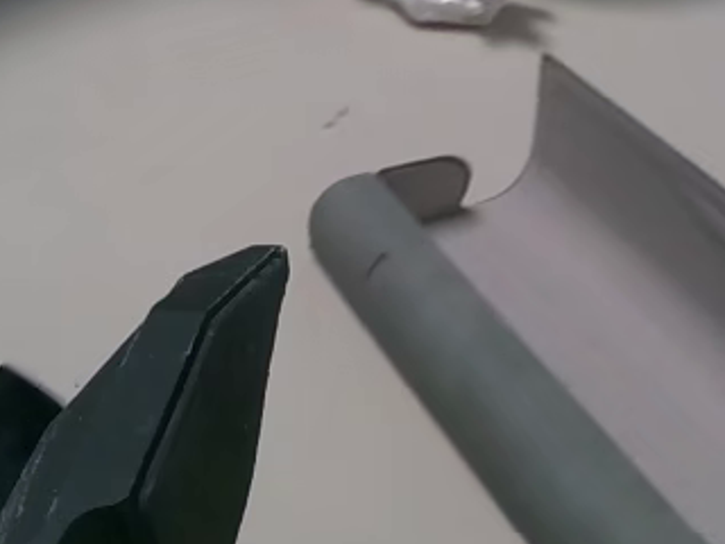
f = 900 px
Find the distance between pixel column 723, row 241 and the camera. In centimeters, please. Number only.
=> 23.9
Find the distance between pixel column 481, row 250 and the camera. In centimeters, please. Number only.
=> 28.4
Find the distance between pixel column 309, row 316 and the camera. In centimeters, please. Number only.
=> 25.9
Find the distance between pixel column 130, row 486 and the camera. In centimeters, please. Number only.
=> 8.0
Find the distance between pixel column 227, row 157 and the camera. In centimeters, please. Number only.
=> 31.1
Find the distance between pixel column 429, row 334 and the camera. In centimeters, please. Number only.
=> 23.3
